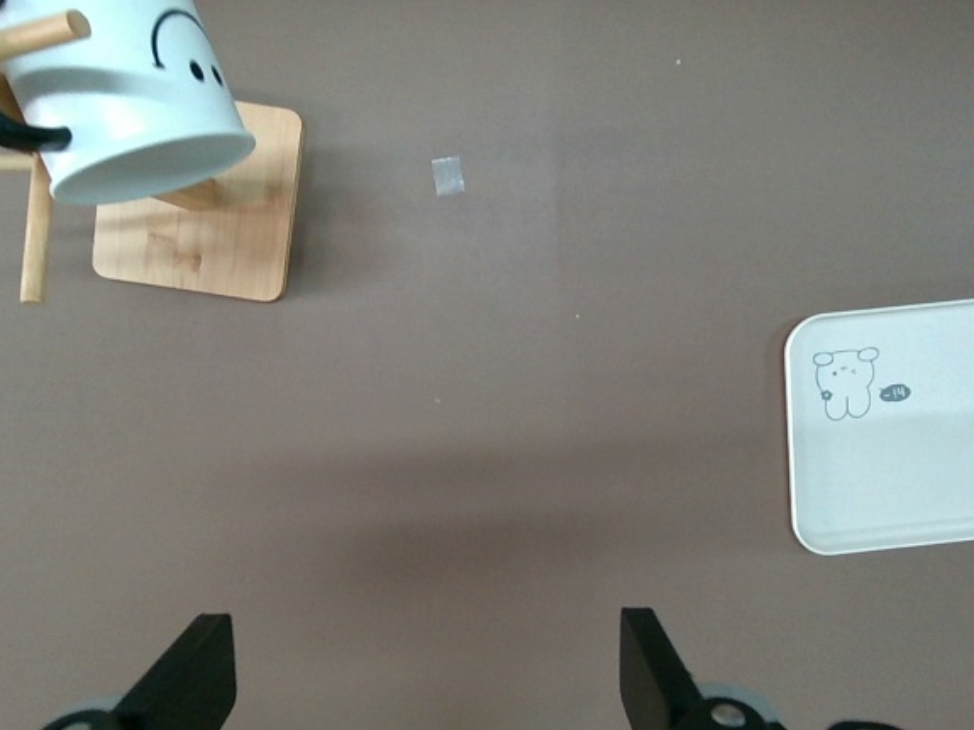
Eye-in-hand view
Where in the image can you see the cup?
Answer:
(114, 85)
